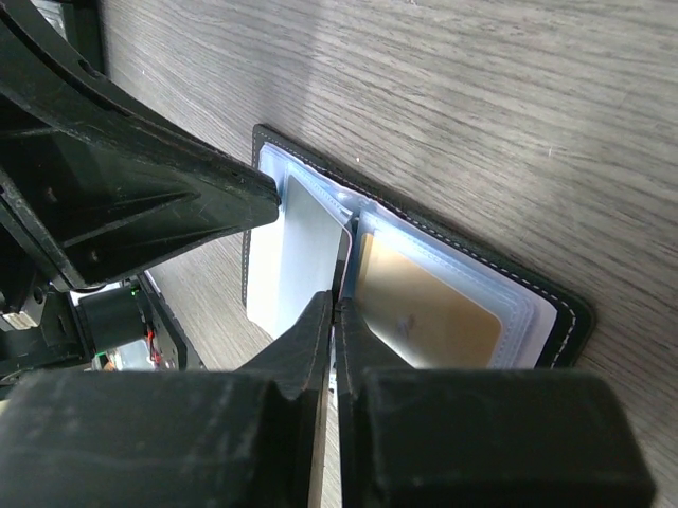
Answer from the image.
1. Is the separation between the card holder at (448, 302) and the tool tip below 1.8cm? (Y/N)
N
